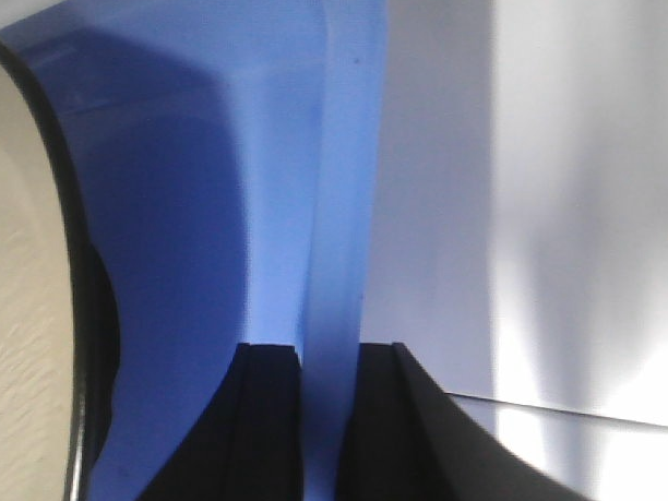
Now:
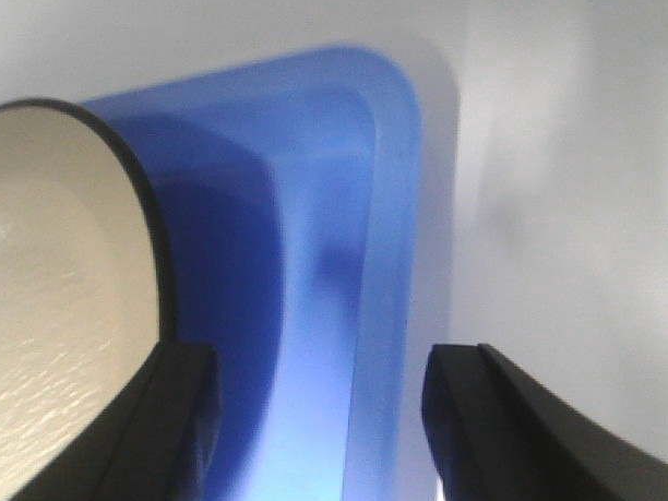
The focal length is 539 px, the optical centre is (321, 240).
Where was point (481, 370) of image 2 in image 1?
on the gripper
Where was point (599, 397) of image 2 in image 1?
[626, 43]
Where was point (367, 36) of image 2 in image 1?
out of view
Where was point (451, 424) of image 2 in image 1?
on the gripper
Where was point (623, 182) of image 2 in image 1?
out of view
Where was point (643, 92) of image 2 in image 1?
out of view
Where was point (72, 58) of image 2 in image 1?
out of view
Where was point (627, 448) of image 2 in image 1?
on the gripper
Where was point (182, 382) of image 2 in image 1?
on the gripper
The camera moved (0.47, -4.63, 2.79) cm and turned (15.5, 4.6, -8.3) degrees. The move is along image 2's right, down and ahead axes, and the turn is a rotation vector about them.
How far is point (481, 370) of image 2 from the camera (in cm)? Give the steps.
Same point in image 1: it moves with the camera, so can't triangulate
Estimated depth ≈ 10.0 cm
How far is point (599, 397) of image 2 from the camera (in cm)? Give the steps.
Same point in image 1: (626, 43)
Lens distortion: small
With the camera's turn undone = (626, 43) rotated by (-15.5, -4.6, 8.3) degrees = (571, 239)
Shift in y = 239 − 397 = -158 px
Pixels from centre = 239 − 240 = -1 px
Depth = (focal length × move down − pixels from centre × move ahead) / shift = (539 × (-4.63) − (-1) × 2.79) / (-158) = (-2495.57 − (-2.79)) / (-158) = -2492.78 / (-158) = 15.8 cm
